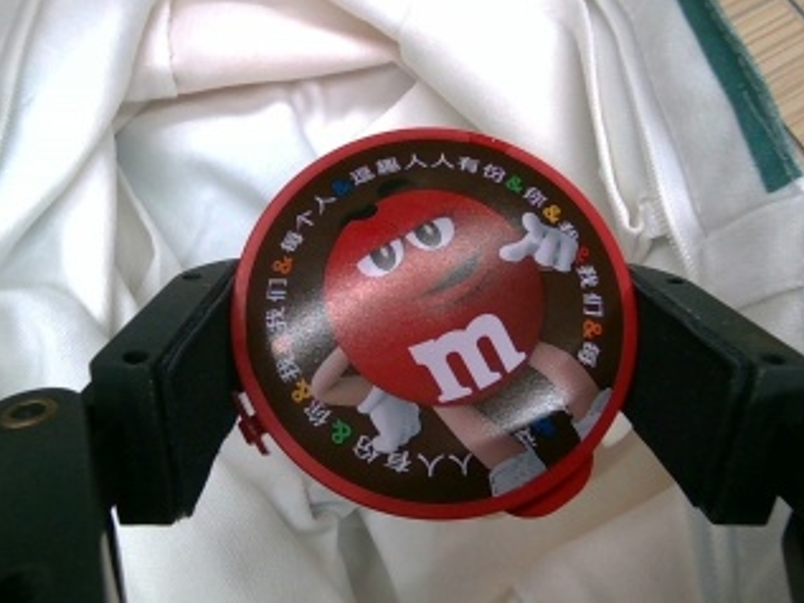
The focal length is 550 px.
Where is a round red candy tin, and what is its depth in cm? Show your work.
Position in the image: (434, 323)
Opposite edges: (234, 324), (635, 324)
Apparent size = 635 - 234 = 401 px
True size ~ 6.6 cm
Distance = focal length * true size / apparent size = 550 * 6.6 / 401 = 9.1 cm
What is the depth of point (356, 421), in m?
0.086
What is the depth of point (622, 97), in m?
0.172
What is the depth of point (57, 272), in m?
0.176
